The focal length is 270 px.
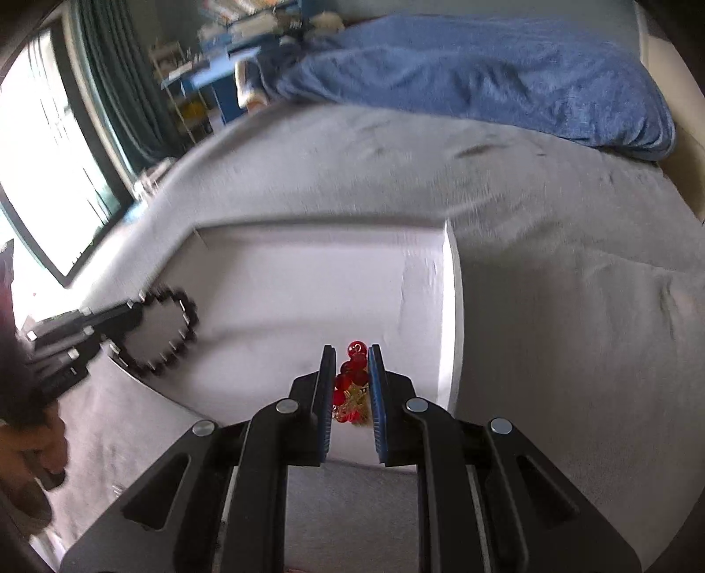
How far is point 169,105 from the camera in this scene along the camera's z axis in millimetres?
1298

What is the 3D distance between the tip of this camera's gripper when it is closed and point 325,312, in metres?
0.092

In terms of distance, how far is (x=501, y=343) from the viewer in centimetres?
17.5

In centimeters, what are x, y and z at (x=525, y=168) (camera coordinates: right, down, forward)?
(27.5, -18.8, 32.5)

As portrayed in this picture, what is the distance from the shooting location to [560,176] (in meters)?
0.304

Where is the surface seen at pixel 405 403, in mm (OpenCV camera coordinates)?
(17, 35, 76)

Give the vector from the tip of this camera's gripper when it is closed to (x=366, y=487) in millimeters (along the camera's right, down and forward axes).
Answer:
(10, 83, 2)

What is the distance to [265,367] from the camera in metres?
0.195

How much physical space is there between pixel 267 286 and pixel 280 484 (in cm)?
21.6

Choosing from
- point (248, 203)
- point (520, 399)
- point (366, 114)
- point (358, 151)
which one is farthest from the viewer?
point (366, 114)

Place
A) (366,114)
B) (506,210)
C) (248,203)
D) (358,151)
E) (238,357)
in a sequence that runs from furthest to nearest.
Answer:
1. (366,114)
2. (358,151)
3. (248,203)
4. (506,210)
5. (238,357)

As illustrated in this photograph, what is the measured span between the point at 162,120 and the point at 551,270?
2.219 metres

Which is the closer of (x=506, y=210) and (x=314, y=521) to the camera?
(x=314, y=521)

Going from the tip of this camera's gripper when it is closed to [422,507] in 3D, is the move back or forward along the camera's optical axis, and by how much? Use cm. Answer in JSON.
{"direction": "back", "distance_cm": 8.7}

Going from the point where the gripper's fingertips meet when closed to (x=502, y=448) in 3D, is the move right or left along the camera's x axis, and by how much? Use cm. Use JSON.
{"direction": "right", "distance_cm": 3.8}

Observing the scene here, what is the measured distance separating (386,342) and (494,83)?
2.334 ft

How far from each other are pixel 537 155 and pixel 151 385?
639 millimetres

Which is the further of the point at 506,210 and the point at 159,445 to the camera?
the point at 506,210

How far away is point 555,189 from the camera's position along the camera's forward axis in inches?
11.15

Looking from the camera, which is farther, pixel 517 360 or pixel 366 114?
pixel 366 114

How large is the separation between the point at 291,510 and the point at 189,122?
7.396ft

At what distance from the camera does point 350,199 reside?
0.321m

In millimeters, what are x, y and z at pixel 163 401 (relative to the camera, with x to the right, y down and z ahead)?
(-166, 101, 186)

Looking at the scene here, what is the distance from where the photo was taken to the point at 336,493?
131 millimetres

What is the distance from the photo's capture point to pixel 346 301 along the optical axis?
22.1 centimetres

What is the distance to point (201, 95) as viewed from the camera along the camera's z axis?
4.761 ft

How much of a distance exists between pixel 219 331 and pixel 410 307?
0.168 meters
